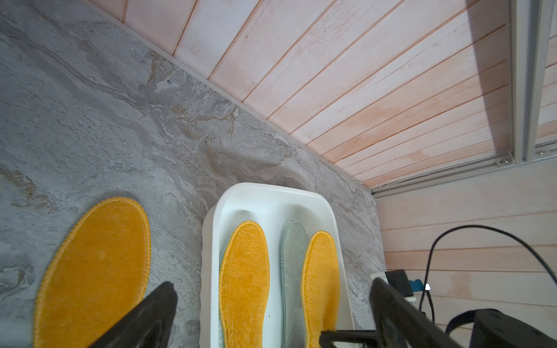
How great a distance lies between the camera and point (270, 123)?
16.92 inches

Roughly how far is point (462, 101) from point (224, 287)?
55.1cm

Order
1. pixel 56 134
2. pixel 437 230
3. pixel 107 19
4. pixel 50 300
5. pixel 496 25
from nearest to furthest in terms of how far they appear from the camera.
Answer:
pixel 50 300 → pixel 56 134 → pixel 107 19 → pixel 496 25 → pixel 437 230

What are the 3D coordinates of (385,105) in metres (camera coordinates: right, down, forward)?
(0.239, -0.144, 0.415)

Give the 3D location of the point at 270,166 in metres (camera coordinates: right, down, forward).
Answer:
(-0.006, -0.022, 0.386)

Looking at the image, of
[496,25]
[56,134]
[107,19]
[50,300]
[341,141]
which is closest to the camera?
[50,300]

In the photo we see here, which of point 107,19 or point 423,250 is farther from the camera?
point 423,250

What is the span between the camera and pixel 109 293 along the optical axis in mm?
187

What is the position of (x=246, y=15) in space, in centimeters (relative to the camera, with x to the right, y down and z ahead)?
(-3.8, -21.8, 27.9)

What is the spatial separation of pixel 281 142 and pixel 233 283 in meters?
0.277

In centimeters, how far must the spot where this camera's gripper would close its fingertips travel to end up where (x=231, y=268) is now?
17.6

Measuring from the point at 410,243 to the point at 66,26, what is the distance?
88.8 cm

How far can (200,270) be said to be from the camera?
252 millimetres

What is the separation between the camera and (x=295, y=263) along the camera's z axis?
342 mm

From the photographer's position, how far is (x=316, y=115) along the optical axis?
439 millimetres

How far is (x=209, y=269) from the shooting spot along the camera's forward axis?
0.198 meters

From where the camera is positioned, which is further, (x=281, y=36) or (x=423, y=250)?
(x=423, y=250)

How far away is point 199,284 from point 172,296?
18.0 centimetres

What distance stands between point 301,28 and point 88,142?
0.309m

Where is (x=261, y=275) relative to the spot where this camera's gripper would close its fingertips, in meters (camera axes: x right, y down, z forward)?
(-0.017, 0.078, 0.179)

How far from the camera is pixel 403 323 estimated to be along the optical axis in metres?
0.072

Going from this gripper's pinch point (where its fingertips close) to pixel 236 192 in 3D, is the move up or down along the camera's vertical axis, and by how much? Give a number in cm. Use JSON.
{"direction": "up", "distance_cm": 3.4}

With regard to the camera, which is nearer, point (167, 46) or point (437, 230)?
point (167, 46)

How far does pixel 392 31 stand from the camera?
29.4cm

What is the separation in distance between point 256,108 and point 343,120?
0.662ft

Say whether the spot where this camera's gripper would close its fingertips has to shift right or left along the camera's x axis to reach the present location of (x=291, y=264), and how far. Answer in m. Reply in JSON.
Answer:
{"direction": "right", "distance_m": 0.031}

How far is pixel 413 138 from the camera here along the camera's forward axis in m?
0.502
